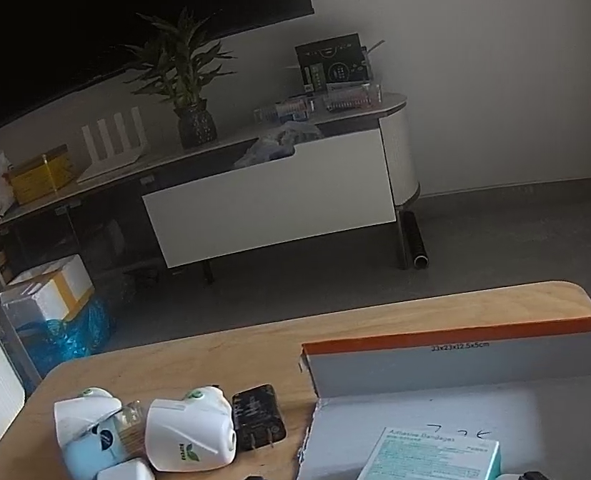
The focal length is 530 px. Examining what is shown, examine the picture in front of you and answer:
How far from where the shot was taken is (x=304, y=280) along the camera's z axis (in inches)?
57.78

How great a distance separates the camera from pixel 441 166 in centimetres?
158.6

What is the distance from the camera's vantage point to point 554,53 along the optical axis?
54.05 inches

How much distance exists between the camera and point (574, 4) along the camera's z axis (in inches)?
51.17

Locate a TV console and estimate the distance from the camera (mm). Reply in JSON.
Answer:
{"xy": [274, 192], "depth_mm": 1236}

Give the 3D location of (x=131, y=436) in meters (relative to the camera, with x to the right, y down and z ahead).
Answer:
(-0.117, 0.128, 0.339)

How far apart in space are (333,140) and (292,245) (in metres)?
0.600

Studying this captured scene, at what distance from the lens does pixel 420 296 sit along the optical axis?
1242 mm

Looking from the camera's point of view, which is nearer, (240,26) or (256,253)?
(240,26)

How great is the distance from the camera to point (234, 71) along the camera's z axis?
1545 mm

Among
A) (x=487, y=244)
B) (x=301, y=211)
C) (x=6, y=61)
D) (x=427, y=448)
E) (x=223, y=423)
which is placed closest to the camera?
(x=427, y=448)

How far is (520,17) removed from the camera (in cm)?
135.6

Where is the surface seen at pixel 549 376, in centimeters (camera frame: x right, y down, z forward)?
(16.9, 8.8, 31.9)

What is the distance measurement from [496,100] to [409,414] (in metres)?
1.360

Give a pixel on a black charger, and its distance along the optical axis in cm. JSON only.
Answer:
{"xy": [259, 417], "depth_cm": 34.6}

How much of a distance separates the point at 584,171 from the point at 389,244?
26.38 inches

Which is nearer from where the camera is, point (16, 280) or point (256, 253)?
point (16, 280)

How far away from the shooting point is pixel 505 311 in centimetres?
42.4

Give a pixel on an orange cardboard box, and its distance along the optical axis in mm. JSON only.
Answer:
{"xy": [460, 333], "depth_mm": 331}

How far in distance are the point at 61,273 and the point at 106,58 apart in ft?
2.167
